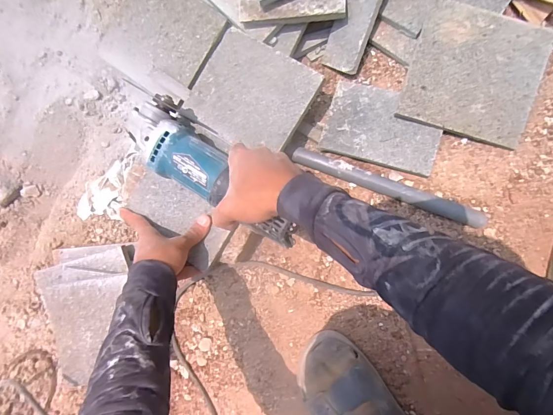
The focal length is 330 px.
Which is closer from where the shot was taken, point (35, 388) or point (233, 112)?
point (233, 112)

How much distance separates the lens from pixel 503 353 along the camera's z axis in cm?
19.5

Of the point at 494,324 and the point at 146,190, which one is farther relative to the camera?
the point at 146,190

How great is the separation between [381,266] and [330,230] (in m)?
0.048

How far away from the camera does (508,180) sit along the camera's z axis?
1.402ft

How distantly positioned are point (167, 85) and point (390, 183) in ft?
1.116

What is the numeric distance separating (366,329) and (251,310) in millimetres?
169

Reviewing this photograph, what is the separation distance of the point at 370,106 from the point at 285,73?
0.407ft

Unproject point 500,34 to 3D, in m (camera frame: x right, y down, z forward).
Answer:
(0.280, -0.215, 0.415)

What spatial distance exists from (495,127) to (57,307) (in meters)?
0.645

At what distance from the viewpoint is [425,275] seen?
22.4 cm

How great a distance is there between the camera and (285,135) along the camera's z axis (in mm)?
426

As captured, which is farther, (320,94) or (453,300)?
(320,94)

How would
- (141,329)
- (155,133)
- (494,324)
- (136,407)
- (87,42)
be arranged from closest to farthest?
(494,324)
(136,407)
(141,329)
(155,133)
(87,42)

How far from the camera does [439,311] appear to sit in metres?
0.219

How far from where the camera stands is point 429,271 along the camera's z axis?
22.4 centimetres

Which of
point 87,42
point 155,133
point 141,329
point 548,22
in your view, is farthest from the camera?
point 87,42

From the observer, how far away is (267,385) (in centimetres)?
50.2

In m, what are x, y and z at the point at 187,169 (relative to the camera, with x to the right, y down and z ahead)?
(-0.099, -0.042, 0.368)

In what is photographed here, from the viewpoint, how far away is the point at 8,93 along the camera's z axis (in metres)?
0.524

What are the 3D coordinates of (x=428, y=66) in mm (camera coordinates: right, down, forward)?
(192, -178, 419)

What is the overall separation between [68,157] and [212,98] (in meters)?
0.277

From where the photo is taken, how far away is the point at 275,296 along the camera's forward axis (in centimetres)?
49.9
